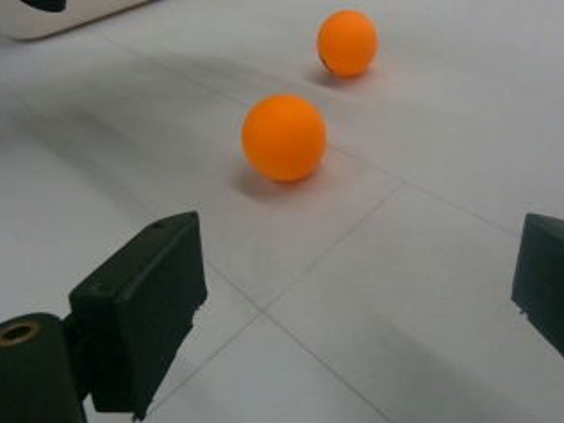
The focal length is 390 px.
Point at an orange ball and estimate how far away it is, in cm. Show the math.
Pixel: (284, 127)
Endpoints: (284, 95), (284, 181)
Apparent size = 181 - 95 = 86 px
Physical size: about 3.9 cm
Depth = focal length * physical size / apparent size = 390 * 3.9 / 86 = 17.7 cm
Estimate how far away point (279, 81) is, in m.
0.270
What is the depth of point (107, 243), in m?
0.174
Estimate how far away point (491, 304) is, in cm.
14.1
